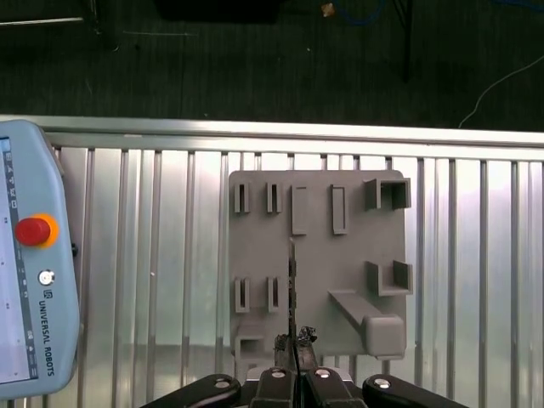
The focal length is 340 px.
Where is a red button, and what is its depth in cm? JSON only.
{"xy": [32, 231], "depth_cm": 33.4}
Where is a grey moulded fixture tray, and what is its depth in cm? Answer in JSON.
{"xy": [342, 217], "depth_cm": 38.8}
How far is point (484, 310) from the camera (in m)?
0.403
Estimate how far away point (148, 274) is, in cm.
39.3
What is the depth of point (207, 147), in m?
0.401
